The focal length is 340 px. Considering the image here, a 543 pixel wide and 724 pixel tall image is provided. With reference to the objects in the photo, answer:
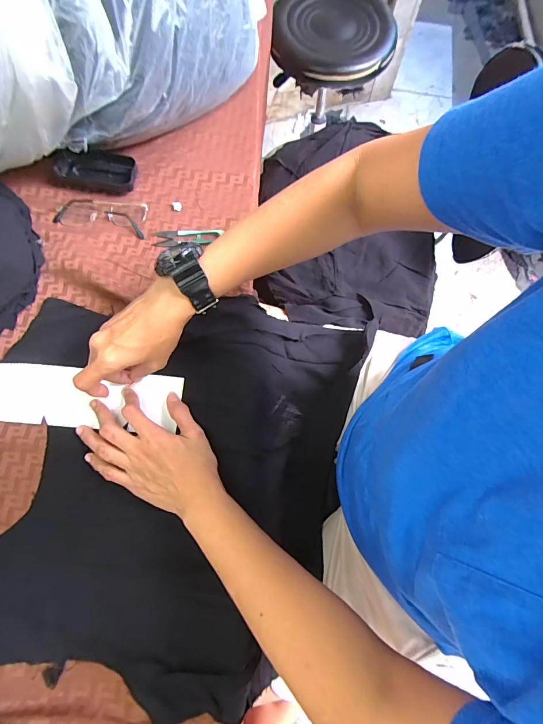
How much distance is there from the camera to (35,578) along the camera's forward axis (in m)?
0.359

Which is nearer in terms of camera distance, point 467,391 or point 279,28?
point 467,391

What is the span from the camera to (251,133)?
20.91 inches

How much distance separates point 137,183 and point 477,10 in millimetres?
1960

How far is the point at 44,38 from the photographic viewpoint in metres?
0.321

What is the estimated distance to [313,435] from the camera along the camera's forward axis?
542mm

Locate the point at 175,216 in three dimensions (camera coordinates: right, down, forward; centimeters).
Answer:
(-13.9, -21.0, 49.0)

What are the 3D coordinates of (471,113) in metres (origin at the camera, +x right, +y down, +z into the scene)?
(0.126, -0.156, 0.213)

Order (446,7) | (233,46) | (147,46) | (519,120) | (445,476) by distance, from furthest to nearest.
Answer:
(446,7) > (233,46) > (147,46) > (445,476) > (519,120)

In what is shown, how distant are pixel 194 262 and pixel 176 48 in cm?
30.6

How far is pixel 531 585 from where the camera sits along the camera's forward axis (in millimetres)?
200

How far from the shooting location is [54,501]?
382 millimetres

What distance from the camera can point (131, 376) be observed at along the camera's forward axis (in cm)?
40.5

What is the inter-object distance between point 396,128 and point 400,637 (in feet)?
5.557

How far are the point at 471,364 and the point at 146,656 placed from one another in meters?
0.389

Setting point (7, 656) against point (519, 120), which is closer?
point (519, 120)

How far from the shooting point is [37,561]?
0.363 metres

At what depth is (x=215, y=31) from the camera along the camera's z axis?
0.452m

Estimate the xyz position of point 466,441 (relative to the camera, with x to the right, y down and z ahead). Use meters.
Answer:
(0.146, 0.060, 0.254)

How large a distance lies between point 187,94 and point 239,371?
0.384m

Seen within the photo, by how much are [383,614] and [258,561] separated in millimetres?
237

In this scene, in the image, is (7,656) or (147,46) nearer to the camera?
(7,656)

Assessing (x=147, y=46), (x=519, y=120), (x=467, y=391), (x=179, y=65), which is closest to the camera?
(x=519, y=120)
